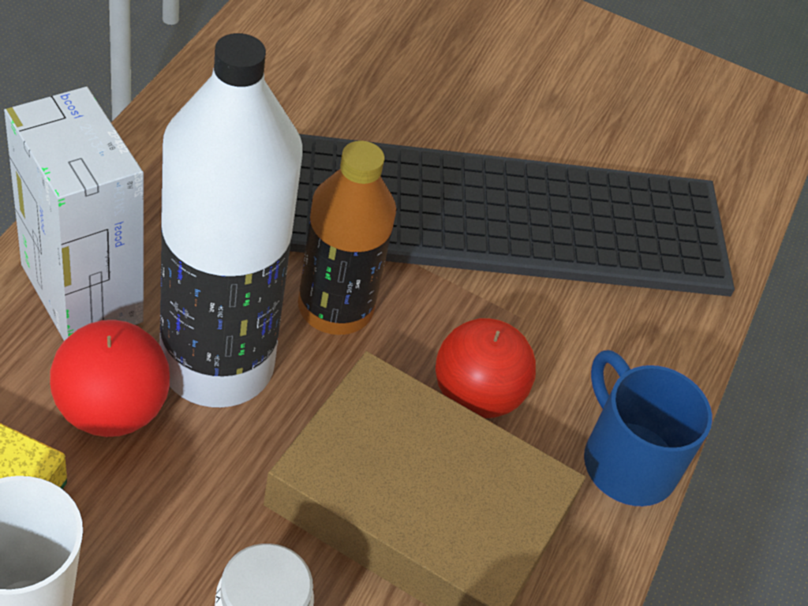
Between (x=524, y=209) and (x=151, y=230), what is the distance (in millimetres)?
319

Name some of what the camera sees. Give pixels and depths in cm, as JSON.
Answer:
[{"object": "bottle", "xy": [226, 230], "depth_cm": 83.1}, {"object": "box", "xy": [77, 210], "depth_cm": 88.6}]

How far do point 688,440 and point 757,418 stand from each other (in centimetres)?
100.2

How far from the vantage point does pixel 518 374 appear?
0.972 metres

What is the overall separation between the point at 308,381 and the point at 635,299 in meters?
0.298

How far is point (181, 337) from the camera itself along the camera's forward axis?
930mm

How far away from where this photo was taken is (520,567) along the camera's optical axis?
34.94 inches

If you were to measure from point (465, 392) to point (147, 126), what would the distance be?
0.397 m

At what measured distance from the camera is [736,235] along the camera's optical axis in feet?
3.890

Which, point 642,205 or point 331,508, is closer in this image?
point 331,508

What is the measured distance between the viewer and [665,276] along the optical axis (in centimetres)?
112.1

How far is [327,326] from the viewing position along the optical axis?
103.8 cm

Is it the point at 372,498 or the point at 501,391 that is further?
the point at 501,391

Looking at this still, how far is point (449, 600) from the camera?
88.7 cm

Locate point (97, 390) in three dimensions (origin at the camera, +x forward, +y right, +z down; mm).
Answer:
(899, -210, 60)

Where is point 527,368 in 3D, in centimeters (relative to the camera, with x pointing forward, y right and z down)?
(97.8, 9.2, 4.9)

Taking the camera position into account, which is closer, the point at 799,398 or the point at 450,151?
the point at 450,151

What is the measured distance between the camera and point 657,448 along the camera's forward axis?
3.044ft
